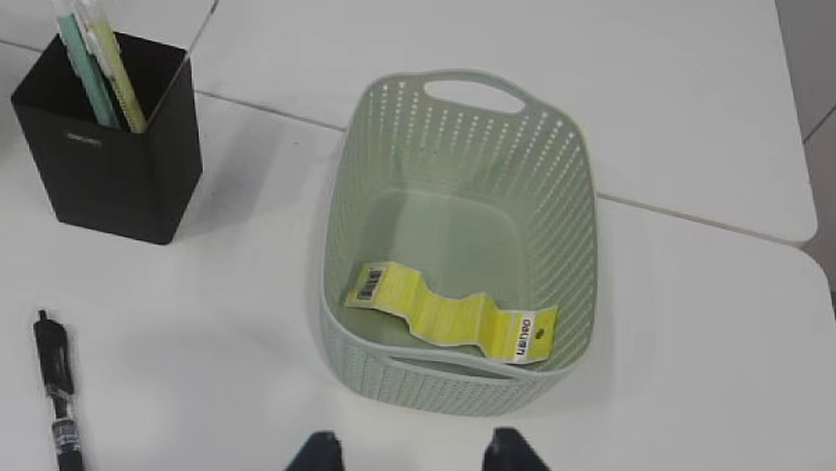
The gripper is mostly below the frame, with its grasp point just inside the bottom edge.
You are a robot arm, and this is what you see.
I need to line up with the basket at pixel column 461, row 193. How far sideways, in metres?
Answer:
0.05 m right
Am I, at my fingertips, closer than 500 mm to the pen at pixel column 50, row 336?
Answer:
yes
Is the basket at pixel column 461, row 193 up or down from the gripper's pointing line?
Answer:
down
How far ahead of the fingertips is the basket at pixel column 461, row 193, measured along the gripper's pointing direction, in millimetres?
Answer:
399 mm
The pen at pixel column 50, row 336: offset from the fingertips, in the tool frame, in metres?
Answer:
0.20 m left; 0.11 m down; 0.26 m forward
